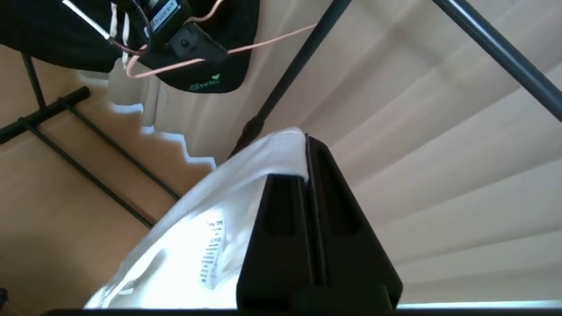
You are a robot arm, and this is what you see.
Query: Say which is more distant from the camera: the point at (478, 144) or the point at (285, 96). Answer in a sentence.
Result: It's the point at (285, 96).
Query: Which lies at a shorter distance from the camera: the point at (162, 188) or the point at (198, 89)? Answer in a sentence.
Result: That would be the point at (198, 89).
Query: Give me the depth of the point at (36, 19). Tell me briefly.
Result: Approximately 51.8 cm.
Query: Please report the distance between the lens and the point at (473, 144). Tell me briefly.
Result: Estimated at 69.7 cm.
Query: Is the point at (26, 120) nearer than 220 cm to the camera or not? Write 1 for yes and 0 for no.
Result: 1
